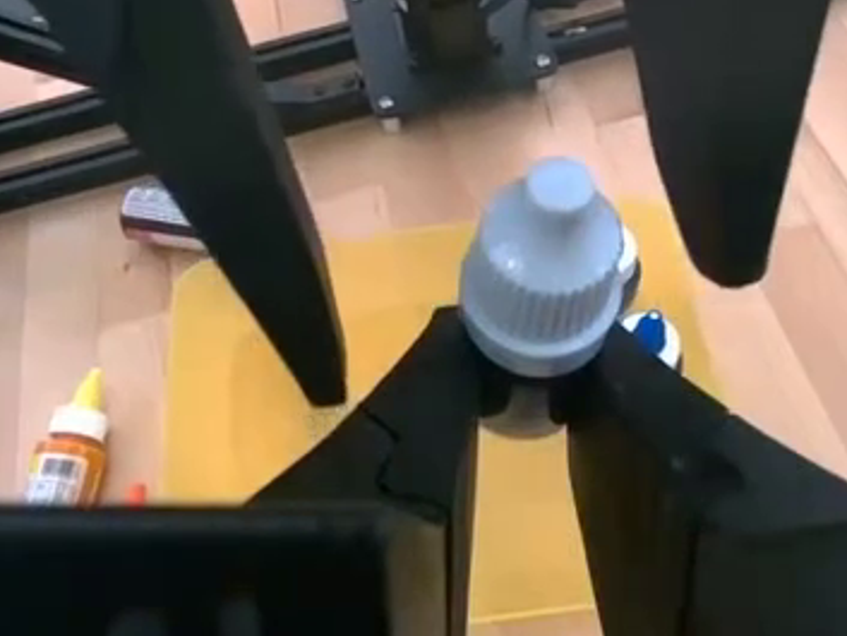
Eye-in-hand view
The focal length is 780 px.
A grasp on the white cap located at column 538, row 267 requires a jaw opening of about 1.7 cm.
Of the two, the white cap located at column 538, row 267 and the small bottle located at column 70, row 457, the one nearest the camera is the white cap.
